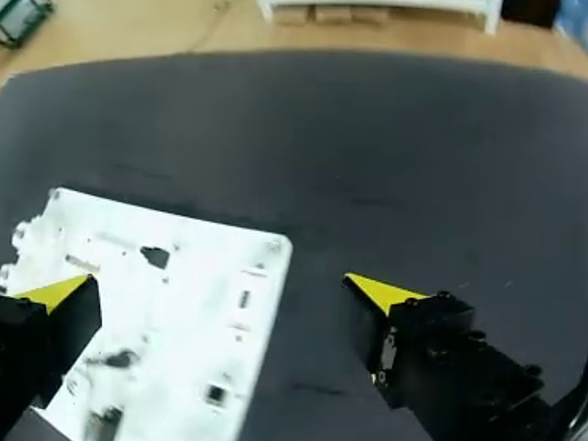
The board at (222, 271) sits 27.2 centimeters from the camera.
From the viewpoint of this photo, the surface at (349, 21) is 126.8 centimeters away.
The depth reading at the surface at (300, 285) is 26.4 centimeters.
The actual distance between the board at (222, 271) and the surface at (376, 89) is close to 23.0 centimeters.
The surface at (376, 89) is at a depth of 31.9 centimeters.
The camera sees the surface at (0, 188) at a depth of 37.2 centimeters.
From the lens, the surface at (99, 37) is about 157.5 centimeters away.
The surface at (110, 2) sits 173.6 centimeters from the camera.
